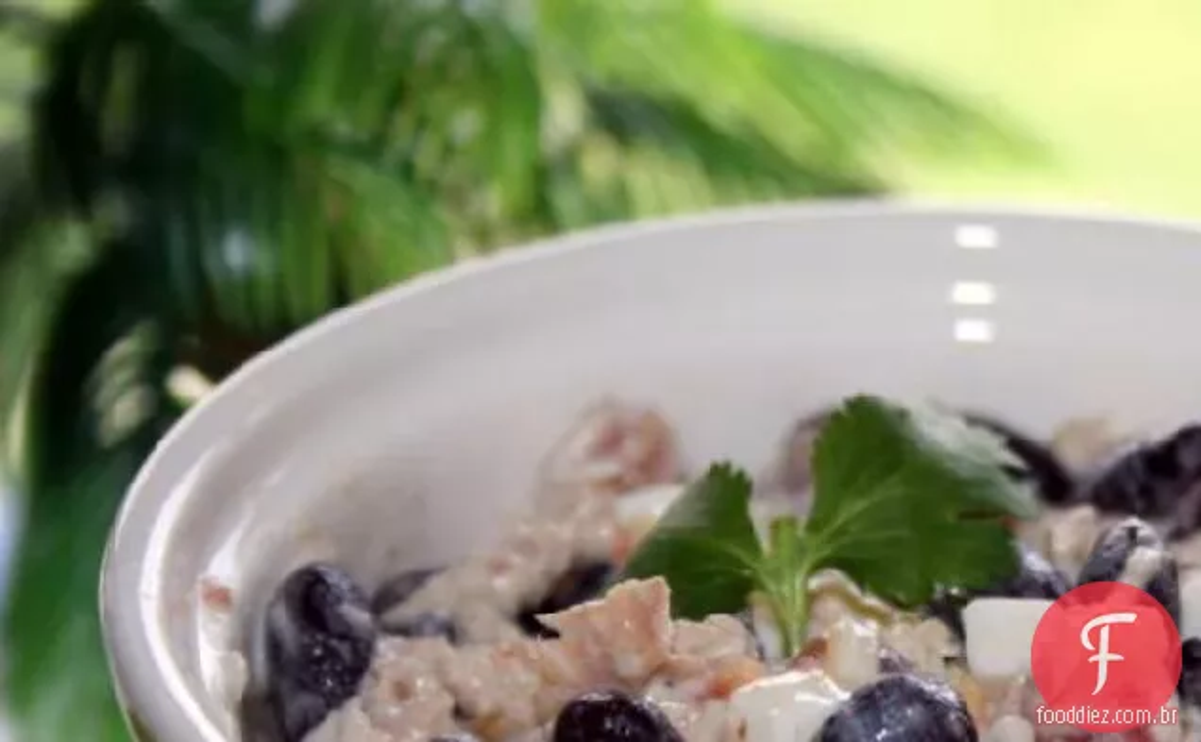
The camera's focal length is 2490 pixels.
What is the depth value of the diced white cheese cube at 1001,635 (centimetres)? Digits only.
21.2
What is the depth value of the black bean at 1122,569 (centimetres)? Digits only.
21.4
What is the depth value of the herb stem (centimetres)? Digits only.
21.7
